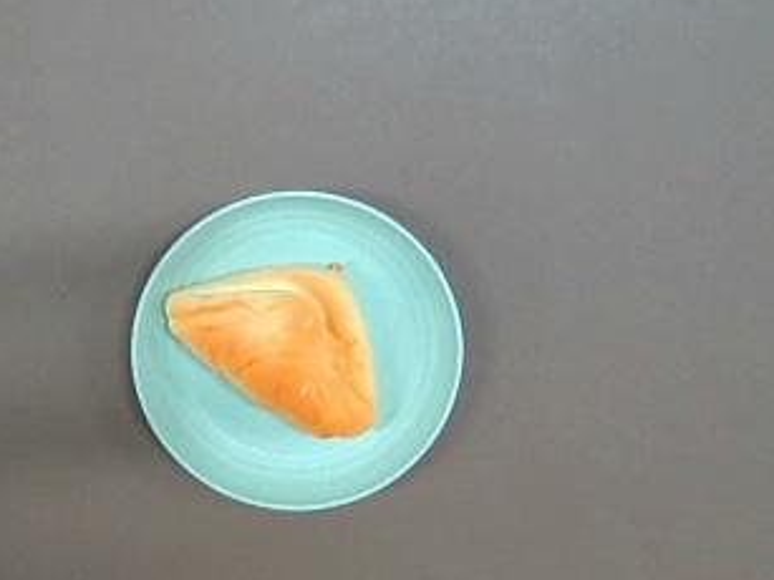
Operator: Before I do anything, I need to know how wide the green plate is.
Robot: 0.201 m
